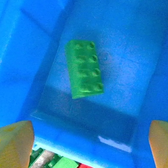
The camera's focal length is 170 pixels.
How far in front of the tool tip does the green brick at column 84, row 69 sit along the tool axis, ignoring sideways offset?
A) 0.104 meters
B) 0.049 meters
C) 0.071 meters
A
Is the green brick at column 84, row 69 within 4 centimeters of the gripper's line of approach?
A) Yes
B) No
A
